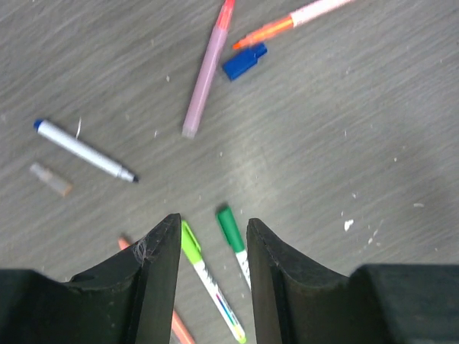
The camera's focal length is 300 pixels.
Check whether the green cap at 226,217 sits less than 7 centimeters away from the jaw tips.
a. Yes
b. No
b
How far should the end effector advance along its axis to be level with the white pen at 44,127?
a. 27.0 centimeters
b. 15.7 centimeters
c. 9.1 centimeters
c
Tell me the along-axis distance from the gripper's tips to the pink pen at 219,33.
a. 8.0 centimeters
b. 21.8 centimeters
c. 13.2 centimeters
c
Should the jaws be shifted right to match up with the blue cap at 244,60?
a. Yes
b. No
a
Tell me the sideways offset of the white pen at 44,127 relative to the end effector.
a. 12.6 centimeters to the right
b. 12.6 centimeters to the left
b
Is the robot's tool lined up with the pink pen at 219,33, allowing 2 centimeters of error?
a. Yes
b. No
b
